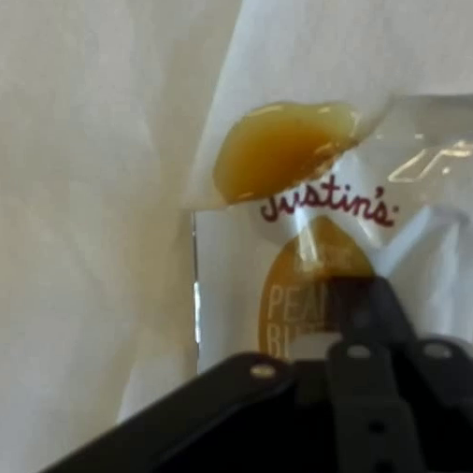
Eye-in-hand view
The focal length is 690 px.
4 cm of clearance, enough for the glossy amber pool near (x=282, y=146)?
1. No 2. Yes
2
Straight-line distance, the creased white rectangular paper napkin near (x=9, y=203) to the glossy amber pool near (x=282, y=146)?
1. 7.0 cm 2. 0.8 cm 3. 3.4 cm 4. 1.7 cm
1
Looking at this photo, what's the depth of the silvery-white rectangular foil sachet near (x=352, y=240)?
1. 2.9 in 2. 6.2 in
2
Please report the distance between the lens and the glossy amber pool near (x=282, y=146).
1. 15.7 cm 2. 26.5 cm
1
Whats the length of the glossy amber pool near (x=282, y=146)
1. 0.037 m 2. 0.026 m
1
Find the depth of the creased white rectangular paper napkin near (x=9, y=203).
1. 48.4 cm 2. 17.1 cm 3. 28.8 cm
2
